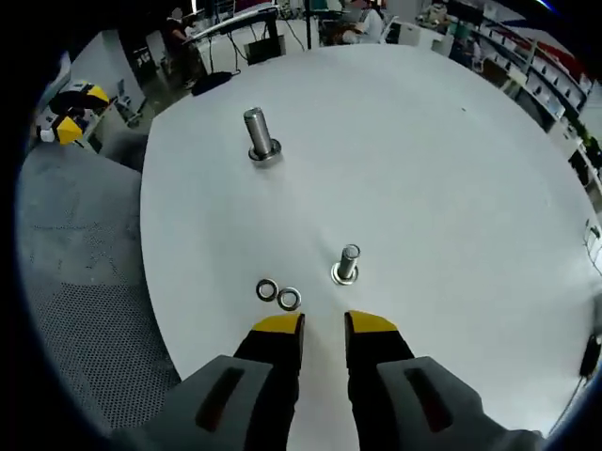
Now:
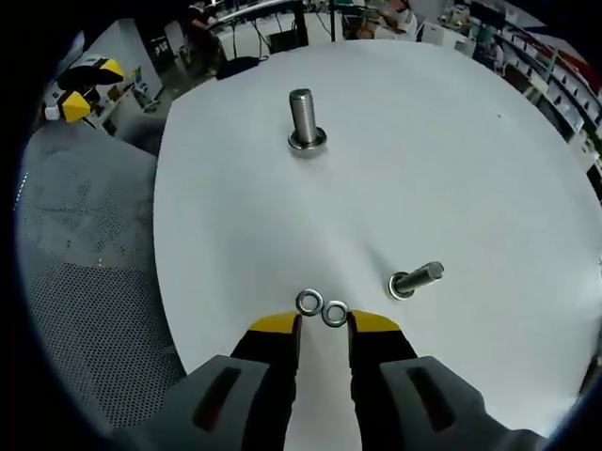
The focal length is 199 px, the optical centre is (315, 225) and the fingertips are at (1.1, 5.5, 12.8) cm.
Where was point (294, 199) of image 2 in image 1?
[254, 204]
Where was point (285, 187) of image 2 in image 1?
[246, 194]
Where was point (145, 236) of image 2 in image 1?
[133, 250]
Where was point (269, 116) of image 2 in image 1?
[236, 131]
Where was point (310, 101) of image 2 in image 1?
[262, 118]
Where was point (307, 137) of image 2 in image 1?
[263, 149]
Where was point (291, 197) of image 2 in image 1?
[251, 203]
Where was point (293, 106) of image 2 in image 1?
[247, 124]
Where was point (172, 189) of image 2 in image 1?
[155, 202]
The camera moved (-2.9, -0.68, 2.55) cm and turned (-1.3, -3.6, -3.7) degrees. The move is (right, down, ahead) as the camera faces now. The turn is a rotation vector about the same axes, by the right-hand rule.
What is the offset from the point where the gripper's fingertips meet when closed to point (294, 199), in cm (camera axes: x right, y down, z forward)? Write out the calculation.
Match in image 1: (254, 204)
Lens distortion: too large to triangulate
Depth by eye ~ 16.9 cm
Right of the camera = (x - centre x) * depth / focal length = (294 - 315) * 16.9 / 199 = -1.8 cm
Down from the camera = (y - centre y) * depth / focal length = (199 - 225) * 16.9 / 199 = -2.2 cm
From the fingertips = (right, down, depth) - fingertips = (-1.8, -2.2, 16.9) - (1.1, 5.5, 12.8) = (-2.9, -7.7, 4.1) cm
Would closing now pinch that exact spot? no
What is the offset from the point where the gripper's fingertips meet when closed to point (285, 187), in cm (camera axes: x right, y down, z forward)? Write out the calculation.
Match in image 1: (246, 194)
Lens distortion: too large to triangulate
Depth by eye ~ 17.5 cm
Right of the camera = (x - centre x) * depth / focal length = (285 - 315) * 17.5 / 199 = -2.6 cm
Down from the camera = (y - centre y) * depth / focal length = (187 - 225) * 17.5 / 199 = -3.3 cm
From the fingertips = (right, down, depth) - fingertips = (-2.6, -3.3, 17.5) - (1.1, 5.5, 12.8) = (-3.7, -8.8, 4.7) cm
Would closing now pinch that exact spot? no
